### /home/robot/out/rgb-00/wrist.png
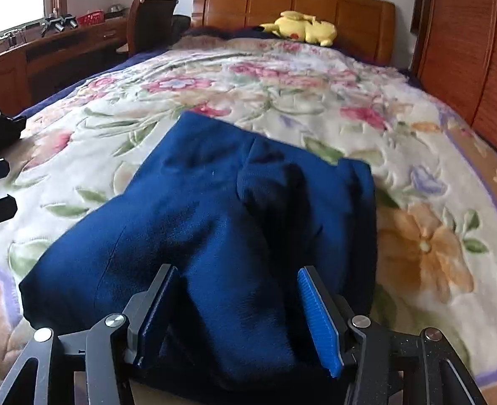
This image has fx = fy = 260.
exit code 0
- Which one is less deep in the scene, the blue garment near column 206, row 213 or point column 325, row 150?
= blue garment near column 206, row 213
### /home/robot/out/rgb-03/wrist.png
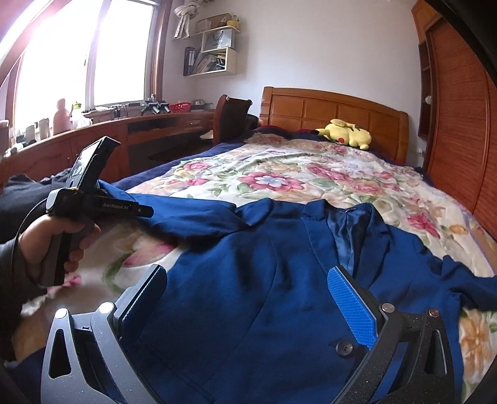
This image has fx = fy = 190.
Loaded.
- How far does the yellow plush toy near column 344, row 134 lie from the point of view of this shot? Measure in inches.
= 49.5
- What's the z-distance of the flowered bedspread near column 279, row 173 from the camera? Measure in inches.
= 27.3
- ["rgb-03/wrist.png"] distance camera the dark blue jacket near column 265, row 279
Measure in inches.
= 9.4
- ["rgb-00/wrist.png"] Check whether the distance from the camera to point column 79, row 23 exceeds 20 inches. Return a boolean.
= true
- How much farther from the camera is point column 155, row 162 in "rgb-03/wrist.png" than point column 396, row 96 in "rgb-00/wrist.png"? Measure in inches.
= 20.0
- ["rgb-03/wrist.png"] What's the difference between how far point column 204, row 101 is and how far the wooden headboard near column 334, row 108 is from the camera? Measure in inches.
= 21.2
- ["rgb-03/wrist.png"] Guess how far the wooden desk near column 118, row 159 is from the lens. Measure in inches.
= 37.5
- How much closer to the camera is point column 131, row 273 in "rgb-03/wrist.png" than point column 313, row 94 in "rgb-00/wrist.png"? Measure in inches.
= 16.5
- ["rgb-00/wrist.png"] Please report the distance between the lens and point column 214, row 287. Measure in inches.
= 5.0
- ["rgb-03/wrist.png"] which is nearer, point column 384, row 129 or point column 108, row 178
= point column 108, row 178
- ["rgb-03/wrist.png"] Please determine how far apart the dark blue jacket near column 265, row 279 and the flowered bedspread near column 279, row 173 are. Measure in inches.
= 20.4
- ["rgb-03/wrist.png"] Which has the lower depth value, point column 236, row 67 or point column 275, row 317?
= point column 275, row 317
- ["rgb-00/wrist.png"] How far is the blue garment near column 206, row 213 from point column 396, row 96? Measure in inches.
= 32.6
